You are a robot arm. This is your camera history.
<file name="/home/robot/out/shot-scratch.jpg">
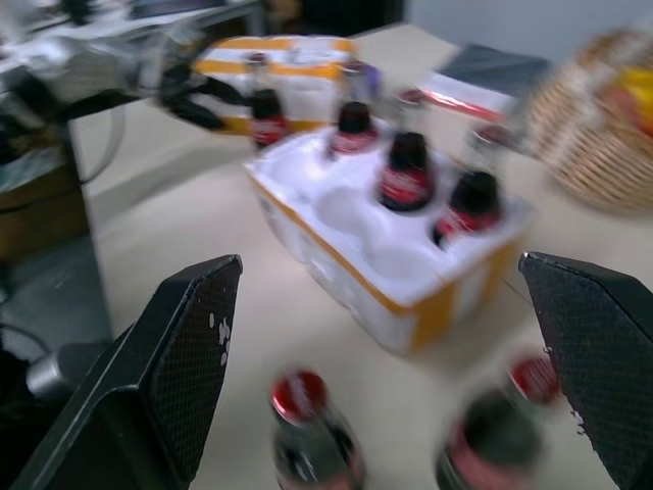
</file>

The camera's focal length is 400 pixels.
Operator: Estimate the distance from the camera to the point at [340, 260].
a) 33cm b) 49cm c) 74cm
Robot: a
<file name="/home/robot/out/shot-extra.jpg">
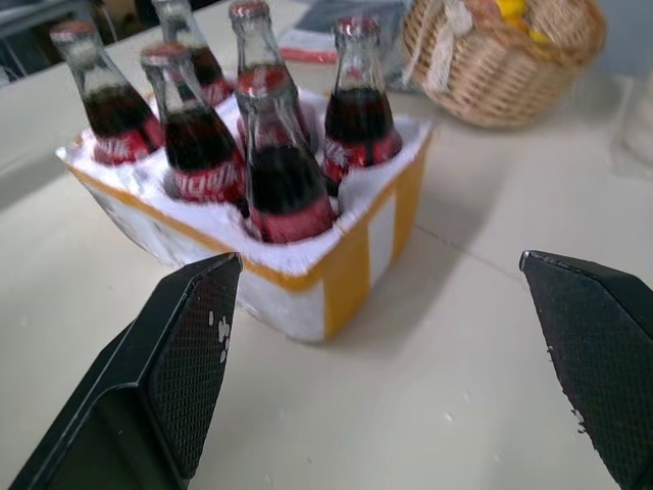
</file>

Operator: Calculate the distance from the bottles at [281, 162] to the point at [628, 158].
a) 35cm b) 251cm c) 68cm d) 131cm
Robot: a
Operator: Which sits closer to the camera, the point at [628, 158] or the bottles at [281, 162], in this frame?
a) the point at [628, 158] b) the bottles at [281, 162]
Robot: b
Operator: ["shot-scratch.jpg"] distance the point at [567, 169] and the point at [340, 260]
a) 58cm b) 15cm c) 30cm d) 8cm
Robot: c
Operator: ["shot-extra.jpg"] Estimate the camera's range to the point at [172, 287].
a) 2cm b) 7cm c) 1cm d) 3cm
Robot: b
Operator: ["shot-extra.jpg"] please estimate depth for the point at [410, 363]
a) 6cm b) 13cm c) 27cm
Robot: c
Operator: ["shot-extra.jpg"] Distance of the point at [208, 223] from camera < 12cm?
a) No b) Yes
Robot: a
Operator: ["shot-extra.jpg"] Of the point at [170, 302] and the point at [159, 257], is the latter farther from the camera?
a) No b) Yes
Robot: b
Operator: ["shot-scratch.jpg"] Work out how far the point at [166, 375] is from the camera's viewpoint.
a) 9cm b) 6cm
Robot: b
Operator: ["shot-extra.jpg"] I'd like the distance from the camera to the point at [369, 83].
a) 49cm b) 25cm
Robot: b
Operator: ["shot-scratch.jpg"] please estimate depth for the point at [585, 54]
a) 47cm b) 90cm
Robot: a
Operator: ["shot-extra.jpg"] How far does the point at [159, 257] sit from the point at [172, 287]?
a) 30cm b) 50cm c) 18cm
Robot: a
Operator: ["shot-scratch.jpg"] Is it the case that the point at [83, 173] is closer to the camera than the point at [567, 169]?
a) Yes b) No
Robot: b
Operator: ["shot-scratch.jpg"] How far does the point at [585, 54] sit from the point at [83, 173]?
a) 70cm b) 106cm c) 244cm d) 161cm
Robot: a
